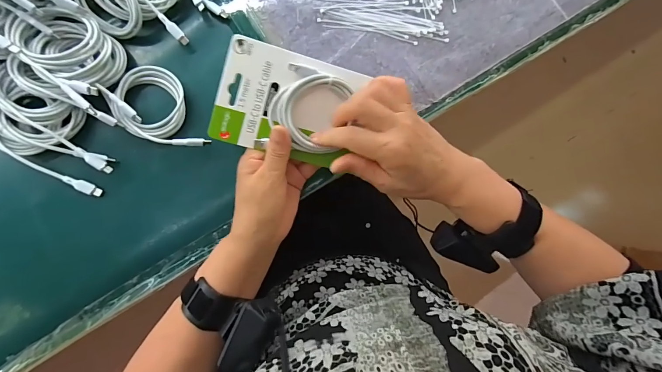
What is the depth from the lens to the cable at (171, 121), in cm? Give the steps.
Opposite edges: (135, 67), (178, 145)
Real size parallel to the image plane ≈ 9.9 cm
Size in pixels = √((178 − 135)² + (145 − 67)²) = 89 px
Focal length ≈ 340 px
Distance from the camera = focal length × real size ÷ size in pixels = 340 × 9.9 ÷ 89 = 37.8 cm
